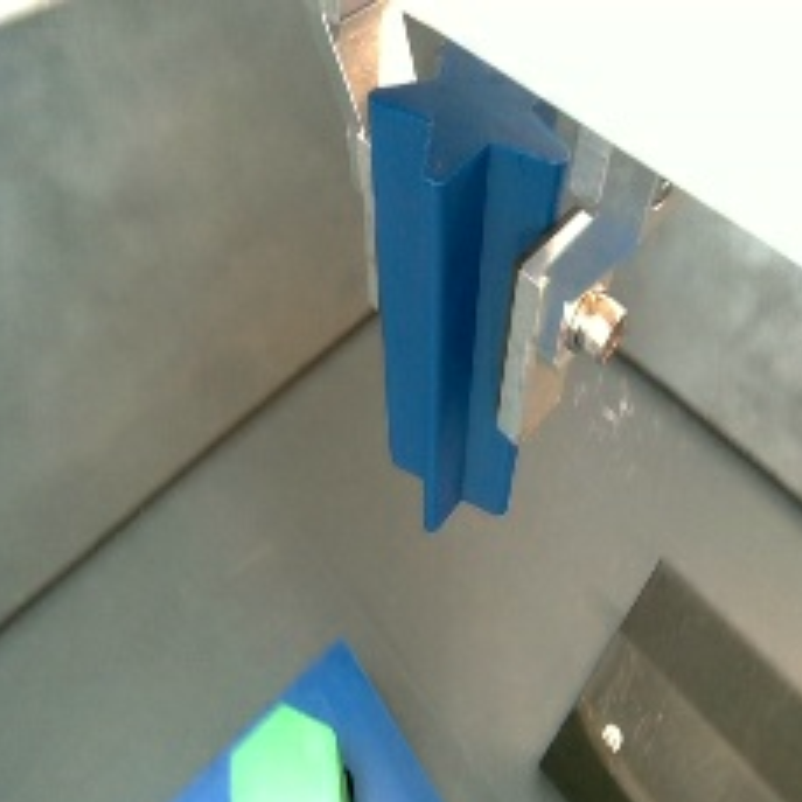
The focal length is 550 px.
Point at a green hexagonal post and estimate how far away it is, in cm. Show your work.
Location: (288, 800)
Edge pixels: (232, 798), (348, 798)
Apparent span = 348 - 232 = 116 px
Actual span ≈ 3.9 cm
Depth = focal length × actual span / apparent span = 550 × 3.9 / 116 = 18.5 cm
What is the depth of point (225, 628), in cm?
31.6
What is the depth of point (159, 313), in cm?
34.3
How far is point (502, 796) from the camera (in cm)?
28.2
